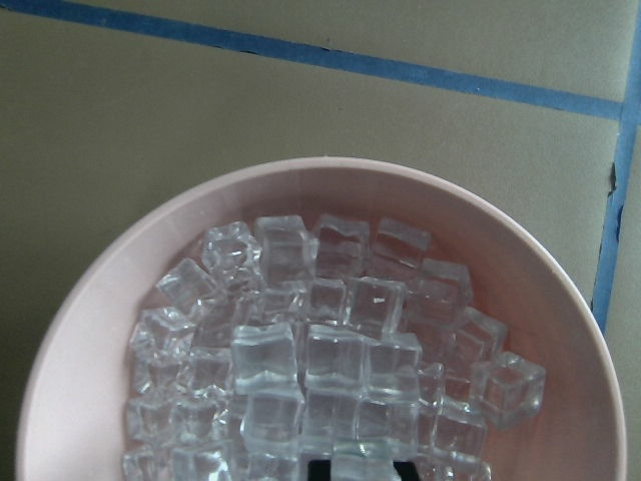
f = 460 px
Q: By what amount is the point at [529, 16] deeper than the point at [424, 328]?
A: Looks like 5.3 cm.
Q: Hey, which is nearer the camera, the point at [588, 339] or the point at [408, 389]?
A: That's the point at [588, 339].
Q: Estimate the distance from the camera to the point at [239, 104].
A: I'd say 24.9 cm.
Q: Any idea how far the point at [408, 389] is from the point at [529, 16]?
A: Looks like 21.2 cm.
